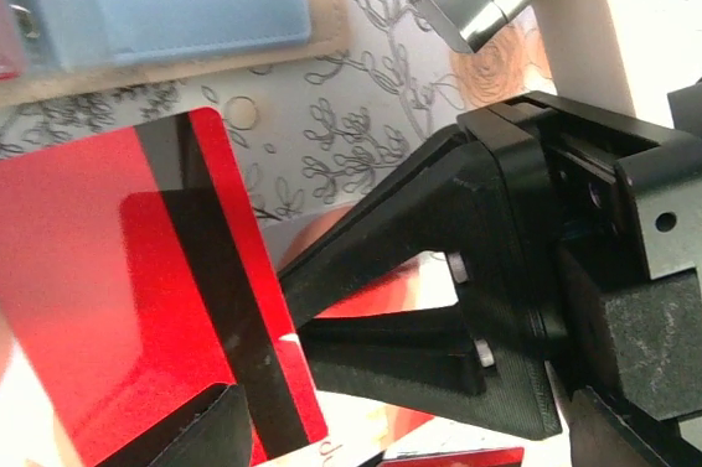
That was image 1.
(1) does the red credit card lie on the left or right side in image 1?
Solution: left
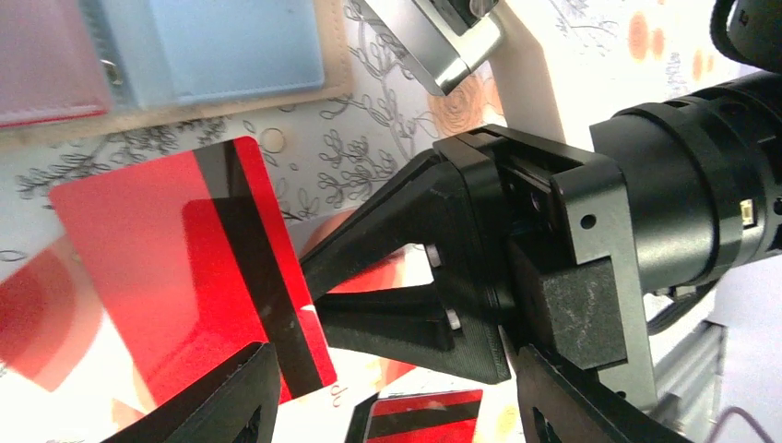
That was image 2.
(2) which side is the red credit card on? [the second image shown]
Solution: left
